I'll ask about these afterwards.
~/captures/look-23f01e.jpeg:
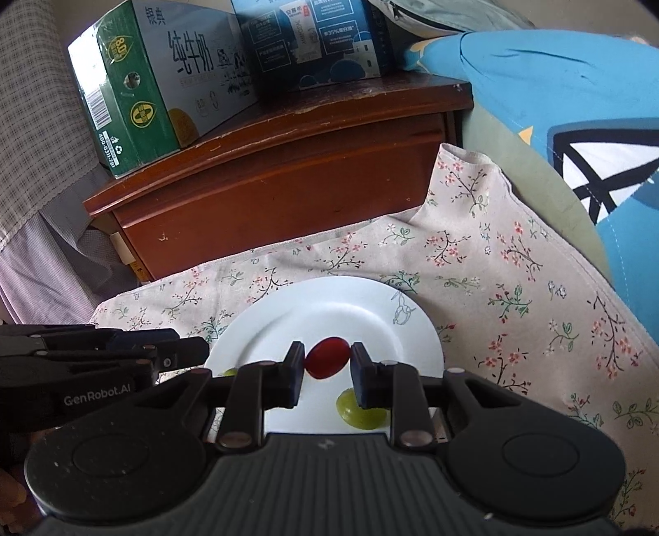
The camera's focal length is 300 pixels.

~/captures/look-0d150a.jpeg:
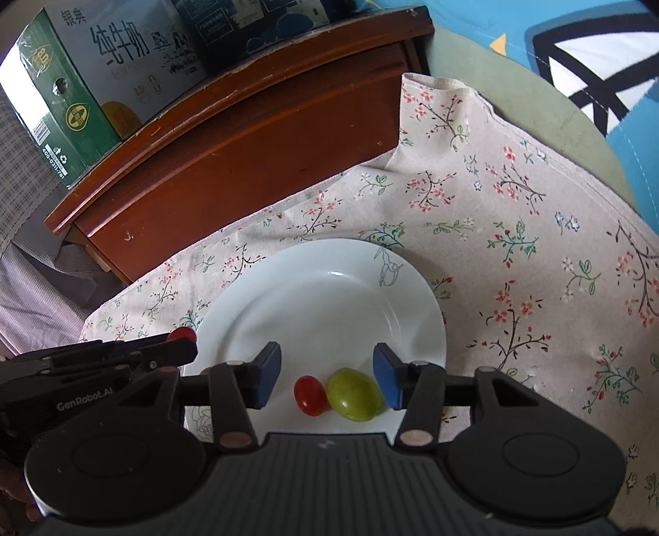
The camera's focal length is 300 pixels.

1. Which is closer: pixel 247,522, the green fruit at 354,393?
pixel 247,522
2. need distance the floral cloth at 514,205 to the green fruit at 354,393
about 18.1cm
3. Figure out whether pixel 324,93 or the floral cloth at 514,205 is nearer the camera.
the floral cloth at 514,205
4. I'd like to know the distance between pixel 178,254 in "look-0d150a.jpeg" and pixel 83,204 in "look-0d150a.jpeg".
about 14.2cm
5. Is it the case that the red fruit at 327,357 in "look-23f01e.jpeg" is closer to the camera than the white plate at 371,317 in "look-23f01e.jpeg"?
yes
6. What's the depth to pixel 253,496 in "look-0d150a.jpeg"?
about 4.1cm
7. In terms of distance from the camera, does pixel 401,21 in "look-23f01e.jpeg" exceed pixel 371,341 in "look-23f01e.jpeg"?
yes
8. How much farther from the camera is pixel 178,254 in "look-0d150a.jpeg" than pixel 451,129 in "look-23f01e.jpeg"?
5.9cm
